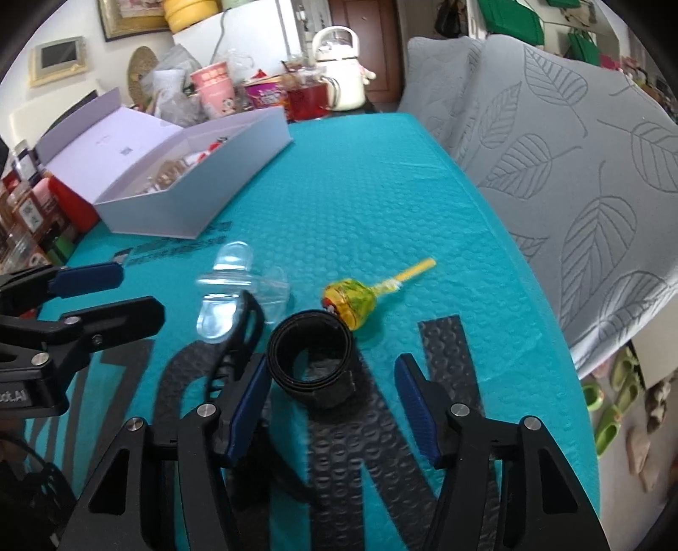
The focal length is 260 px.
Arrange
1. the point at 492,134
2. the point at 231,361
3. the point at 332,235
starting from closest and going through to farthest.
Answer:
the point at 231,361 → the point at 332,235 → the point at 492,134

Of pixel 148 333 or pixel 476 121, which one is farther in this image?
pixel 476 121

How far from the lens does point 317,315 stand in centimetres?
11.7

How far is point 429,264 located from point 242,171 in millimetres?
223

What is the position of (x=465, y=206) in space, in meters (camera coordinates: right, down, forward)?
(0.105, -0.066, 0.182)

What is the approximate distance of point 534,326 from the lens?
0.113 metres

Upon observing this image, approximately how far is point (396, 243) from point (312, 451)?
13.8cm

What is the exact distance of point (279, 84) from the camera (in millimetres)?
385

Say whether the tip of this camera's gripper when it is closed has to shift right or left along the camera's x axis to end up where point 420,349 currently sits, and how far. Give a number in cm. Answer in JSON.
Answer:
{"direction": "right", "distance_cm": 4.4}

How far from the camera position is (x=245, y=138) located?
247 millimetres

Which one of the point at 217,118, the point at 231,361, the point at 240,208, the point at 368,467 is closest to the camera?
the point at 368,467

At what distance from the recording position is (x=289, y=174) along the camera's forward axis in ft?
0.864

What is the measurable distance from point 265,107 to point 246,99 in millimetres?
89

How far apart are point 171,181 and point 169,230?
0.113 meters

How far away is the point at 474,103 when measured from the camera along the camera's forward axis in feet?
0.990

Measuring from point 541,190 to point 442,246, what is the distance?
0.211m

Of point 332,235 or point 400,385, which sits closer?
point 400,385

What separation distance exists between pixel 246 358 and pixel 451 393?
0.104 meters

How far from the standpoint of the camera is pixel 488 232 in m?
0.161

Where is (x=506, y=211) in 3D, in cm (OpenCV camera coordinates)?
(23.1, -10.3, 28.1)

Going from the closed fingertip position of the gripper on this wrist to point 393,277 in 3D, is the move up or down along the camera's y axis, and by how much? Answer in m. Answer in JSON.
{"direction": "up", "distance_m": 0.043}

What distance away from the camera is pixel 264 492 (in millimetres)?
92

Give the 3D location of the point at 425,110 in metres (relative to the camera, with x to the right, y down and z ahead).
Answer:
(0.255, -0.493, 0.567)

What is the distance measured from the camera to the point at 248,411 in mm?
80

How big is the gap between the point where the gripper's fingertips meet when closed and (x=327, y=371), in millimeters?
7

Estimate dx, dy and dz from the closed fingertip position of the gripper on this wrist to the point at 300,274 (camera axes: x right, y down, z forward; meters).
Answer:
(-0.023, -0.046, 0.041)

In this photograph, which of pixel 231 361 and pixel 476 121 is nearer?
pixel 231 361
